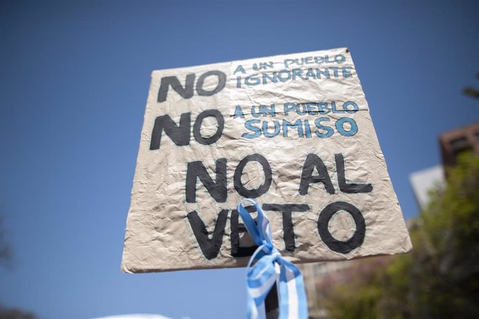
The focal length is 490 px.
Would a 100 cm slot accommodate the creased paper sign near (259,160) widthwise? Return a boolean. True
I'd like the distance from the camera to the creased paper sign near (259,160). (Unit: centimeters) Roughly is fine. 99 cm.
